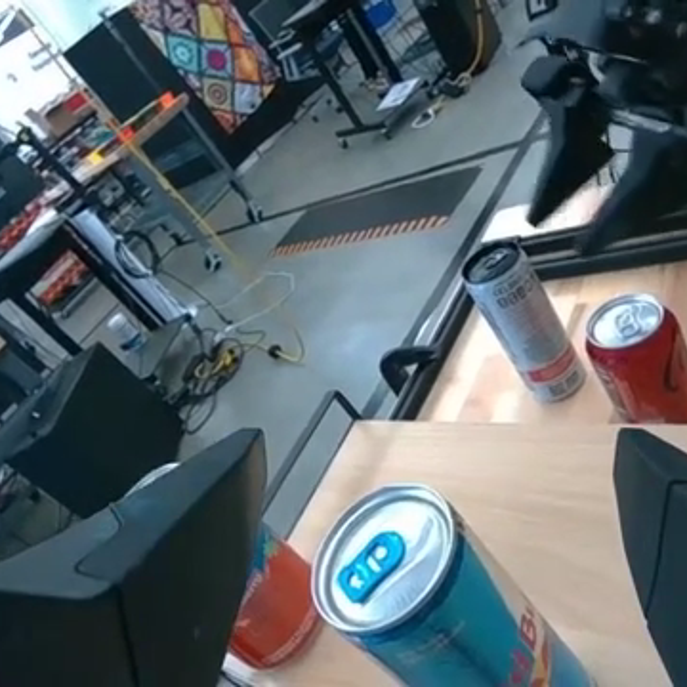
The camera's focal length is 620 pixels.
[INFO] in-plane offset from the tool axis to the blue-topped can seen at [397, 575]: Left: 0 cm, down: 7 cm
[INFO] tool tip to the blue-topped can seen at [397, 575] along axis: 5 cm
